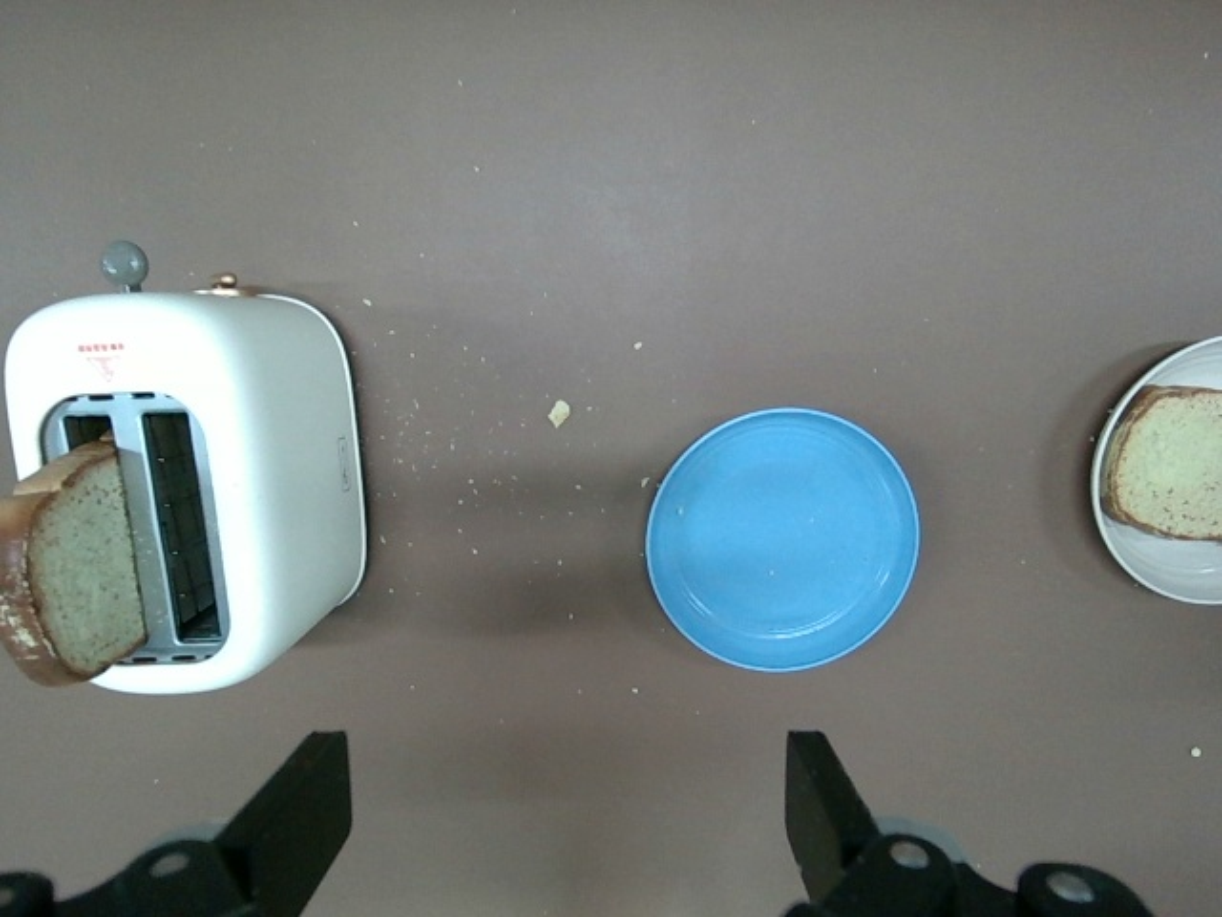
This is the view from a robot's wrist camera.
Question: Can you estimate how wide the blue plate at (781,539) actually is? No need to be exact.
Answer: Approx. 197 mm

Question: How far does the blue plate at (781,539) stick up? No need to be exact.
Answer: Approx. 17 mm

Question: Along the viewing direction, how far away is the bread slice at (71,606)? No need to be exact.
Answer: Approx. 351 mm

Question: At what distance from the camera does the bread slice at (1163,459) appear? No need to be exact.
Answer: Approx. 526 mm

